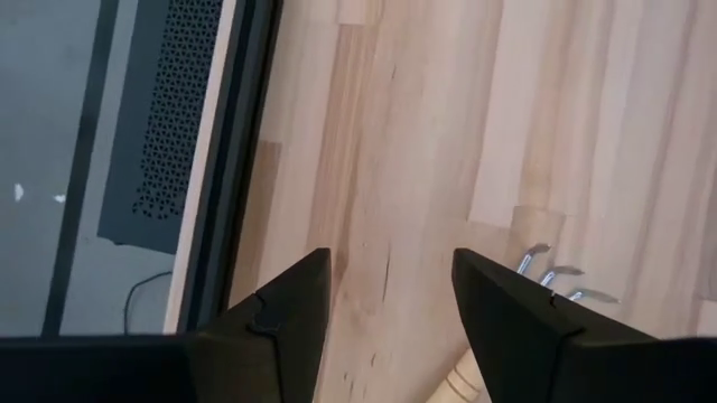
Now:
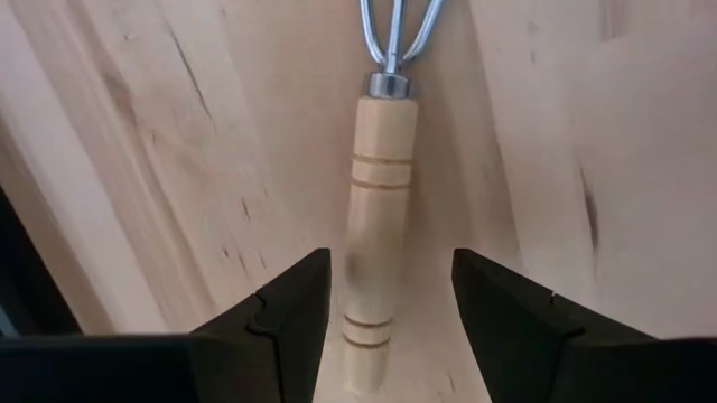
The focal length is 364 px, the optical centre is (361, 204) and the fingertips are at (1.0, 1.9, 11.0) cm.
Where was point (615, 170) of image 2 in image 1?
out of view
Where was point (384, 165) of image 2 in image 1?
[470, 388]
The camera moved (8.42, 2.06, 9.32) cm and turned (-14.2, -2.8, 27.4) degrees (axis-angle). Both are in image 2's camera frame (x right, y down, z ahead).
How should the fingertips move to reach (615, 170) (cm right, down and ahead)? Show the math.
Same point in image 1: out of view, so can't triangulate
Depth ~ 10.5 cm
Right of the camera = (x - centre x) * depth / focal length = (615 - 361) * 10.5 / 364 = 7.3 cm
Down from the camera = (y - centre y) * depth / focal length = (170 - 204) * 10.5 / 364 = -1.0 cm
Offset = (right, down, depth) - fingertips = (7.3, -1.0, 10.5) - (1.0, 1.9, 11.0) = (6.3, -2.9, -0.5) cm
Between the fingers? no
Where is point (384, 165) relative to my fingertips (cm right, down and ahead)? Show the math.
Same point in image 1: (470, 388)
Lens distortion: small
Without the rotation = (470, 388) rotated by (14.2, 2.8, -27.4) degrees = (530, 222)
Shift in x = 530 - 384 = 146 px
Pixels from centre = 530 - 361 = 169 px
Depth = (focal length * move right - pixels from centre * move ahead) / shift = (364 * 8.42 - 169 * 9.32) / 146 = (3064.88 - 1575.08) / 146 = 1489.8 / 146 = 10.2 cm
Right of the camera = (x - centre x) * depth / focal length = (384 - 361) * 10.2 / 364 = 0.6 cm
Down from the camera = (y - centre y) * depth / focal length = (165 - 204) * 10.2 / 364 = -1.1 cm
Offset = (right, down, depth) - fingertips = (0.6, -1.1, 10.2) - (1.0, 1.9, 11.0) = (-0.4, -3.0, -0.8) cm
Between the fingers? no
